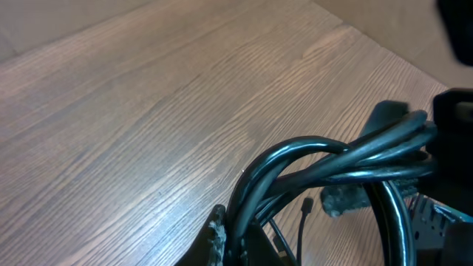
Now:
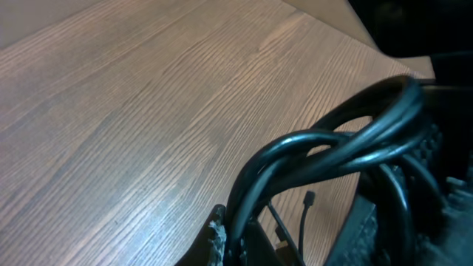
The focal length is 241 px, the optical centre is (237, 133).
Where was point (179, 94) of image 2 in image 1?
[225, 88]
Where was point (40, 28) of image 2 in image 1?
[111, 16]
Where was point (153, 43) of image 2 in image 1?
[206, 39]
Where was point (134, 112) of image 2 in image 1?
[183, 99]
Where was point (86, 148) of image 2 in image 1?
[140, 125]
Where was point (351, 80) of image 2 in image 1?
[391, 96]
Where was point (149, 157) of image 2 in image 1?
[193, 141]
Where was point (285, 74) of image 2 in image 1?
[326, 82]
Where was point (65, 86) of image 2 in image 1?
[127, 69]
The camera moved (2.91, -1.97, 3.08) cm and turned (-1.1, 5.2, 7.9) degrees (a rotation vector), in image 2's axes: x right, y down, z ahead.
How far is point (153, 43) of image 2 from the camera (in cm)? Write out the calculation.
Match in image 1: (206, 39)
Lens distortion: small
Corrected for the turn = (206, 39) rotated by (1.1, -5.2, -7.9) degrees = (170, 39)
Parallax in x = 170 - 153 = 17 px
Pixels from centre = 170 - 237 = -67 px
Depth = (focal length × move right - pixels from centre × move ahead) / parallax = (241 × 2.91 - (-67) × 3.08) / 17 = (701.31 - (-206.36)) / 17 = 907.67 / 17 = 53.4 cm
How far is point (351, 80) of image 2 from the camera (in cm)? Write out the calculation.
Match in image 1: (391, 96)
Lens distortion: small
Corrected for the turn = (391, 96) rotated by (1.1, -5.2, -7.9) degrees = (356, 75)
Parallax in x = 356 - 351 = 5 px, too small to triangulate
Depth by eye ≈ 59.7 cm
